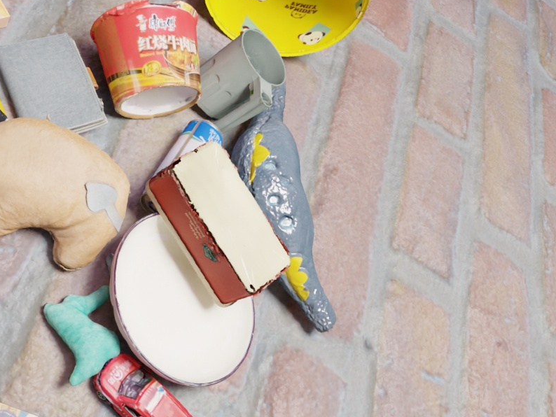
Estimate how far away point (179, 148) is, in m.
0.76
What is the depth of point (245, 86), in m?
0.80
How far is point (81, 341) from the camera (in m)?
0.64
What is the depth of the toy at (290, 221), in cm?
80.9
